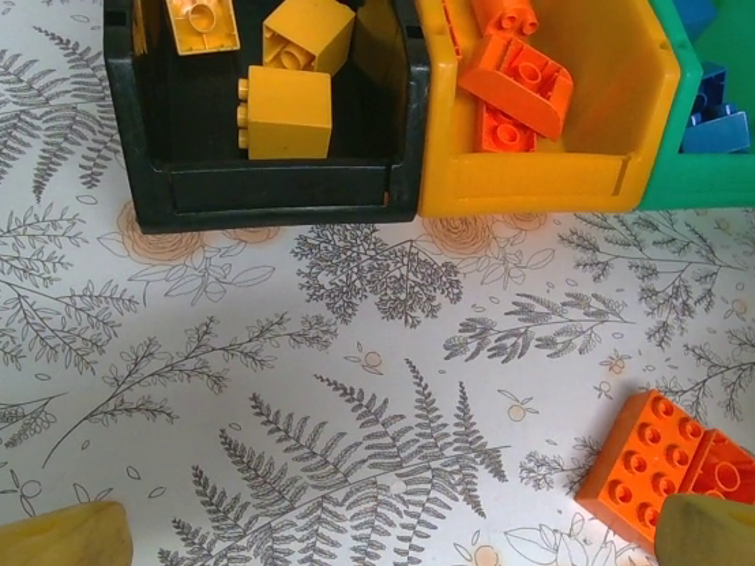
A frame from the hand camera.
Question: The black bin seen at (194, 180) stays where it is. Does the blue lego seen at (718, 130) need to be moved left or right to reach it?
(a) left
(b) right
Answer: a

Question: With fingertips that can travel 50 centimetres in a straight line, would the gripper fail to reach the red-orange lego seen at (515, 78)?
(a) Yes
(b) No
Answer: b

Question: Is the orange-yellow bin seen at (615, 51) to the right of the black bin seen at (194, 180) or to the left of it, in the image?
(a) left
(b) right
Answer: b

